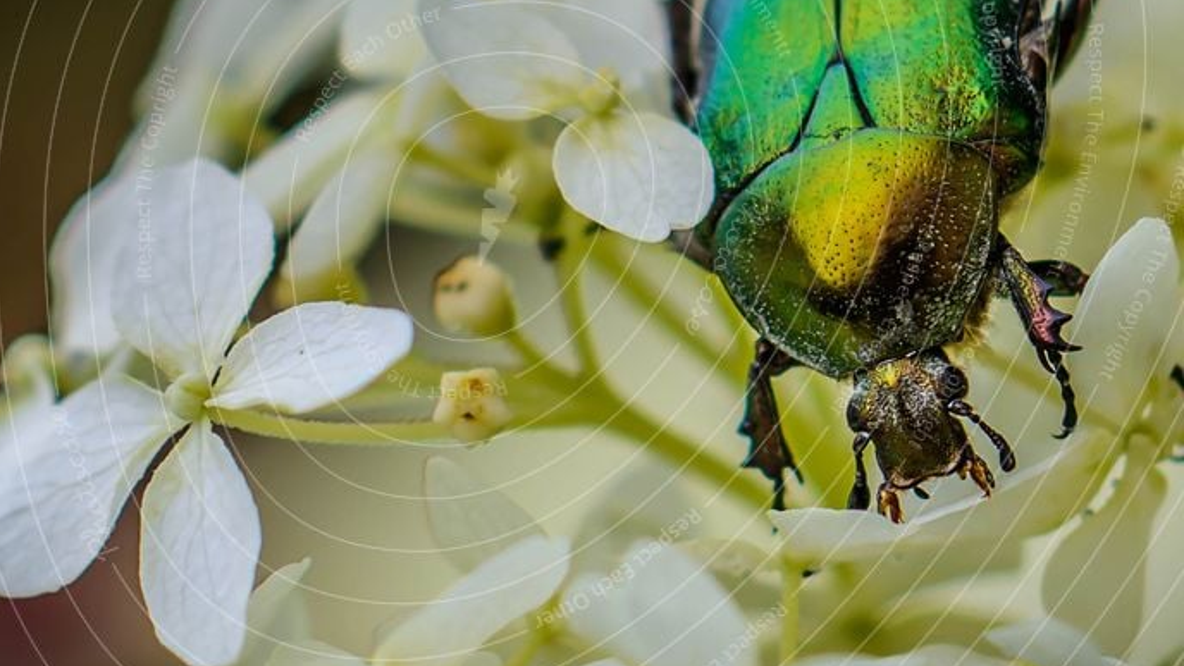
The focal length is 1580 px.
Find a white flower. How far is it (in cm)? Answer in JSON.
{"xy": [131, 420], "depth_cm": 4.7}
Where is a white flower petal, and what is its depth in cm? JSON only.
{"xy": [200, 549], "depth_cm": 4.7}
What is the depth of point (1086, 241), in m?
0.049
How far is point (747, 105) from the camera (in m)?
0.048
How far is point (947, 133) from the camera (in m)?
0.048
